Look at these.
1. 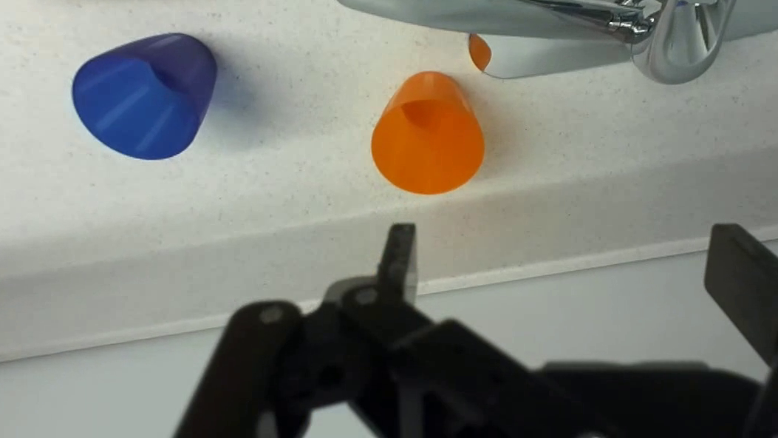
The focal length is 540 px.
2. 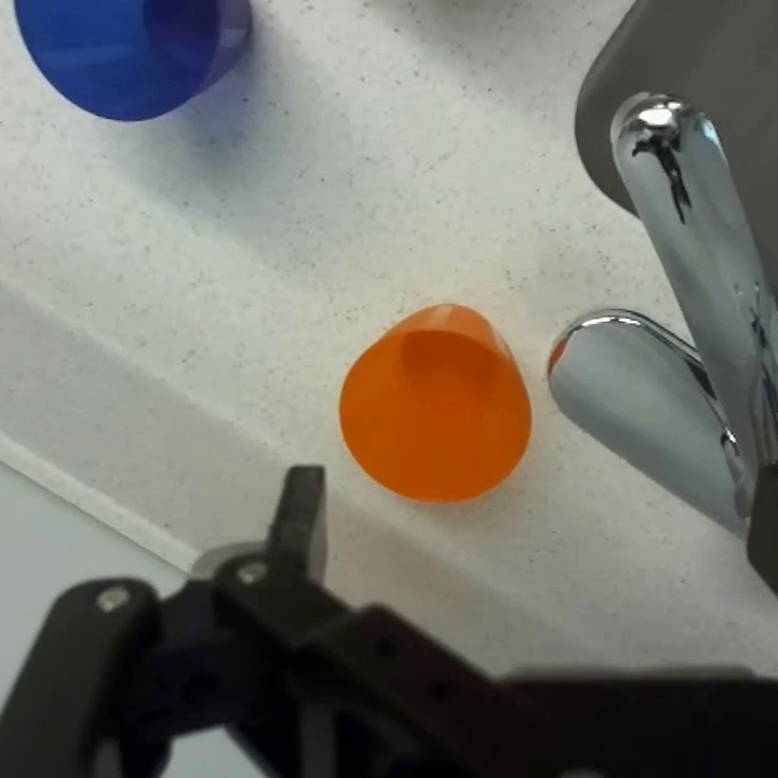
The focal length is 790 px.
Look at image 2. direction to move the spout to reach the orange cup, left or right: left
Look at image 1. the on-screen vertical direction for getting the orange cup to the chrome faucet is up
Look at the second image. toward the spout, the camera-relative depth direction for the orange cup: closer
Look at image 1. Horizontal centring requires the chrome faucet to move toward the left.
